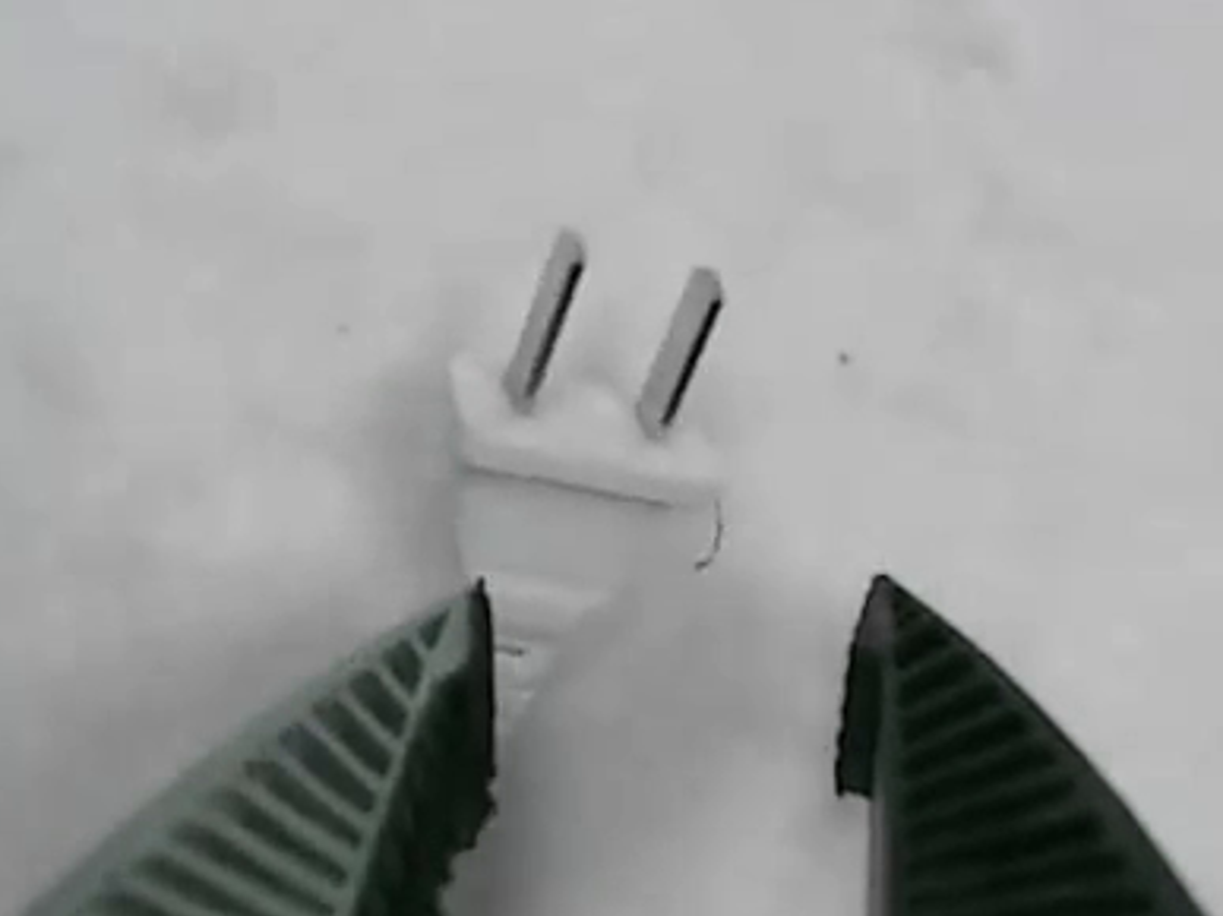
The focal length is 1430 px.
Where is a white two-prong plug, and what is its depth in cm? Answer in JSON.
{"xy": [592, 491], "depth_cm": 14.0}
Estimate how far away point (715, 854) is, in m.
0.15
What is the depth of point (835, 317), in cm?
14.9
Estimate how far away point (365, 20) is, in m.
0.15
